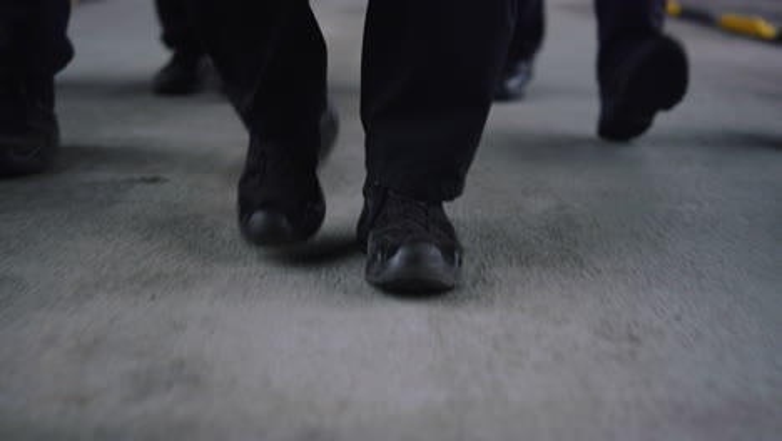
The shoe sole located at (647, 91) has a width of 0.09 meters.
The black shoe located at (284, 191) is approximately 0.11 meters in width.
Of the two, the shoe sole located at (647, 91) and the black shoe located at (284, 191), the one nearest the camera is the black shoe.
